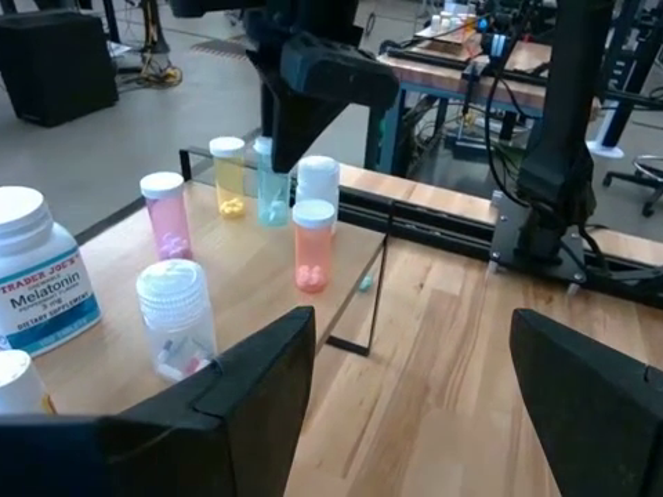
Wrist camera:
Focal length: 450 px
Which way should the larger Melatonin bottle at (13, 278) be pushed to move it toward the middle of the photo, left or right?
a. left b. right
b. right
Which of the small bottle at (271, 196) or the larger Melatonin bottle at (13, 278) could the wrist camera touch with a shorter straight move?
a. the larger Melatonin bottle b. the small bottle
a. the larger Melatonin bottle
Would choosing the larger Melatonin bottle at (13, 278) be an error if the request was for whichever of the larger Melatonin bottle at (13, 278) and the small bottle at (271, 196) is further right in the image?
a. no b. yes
b. yes
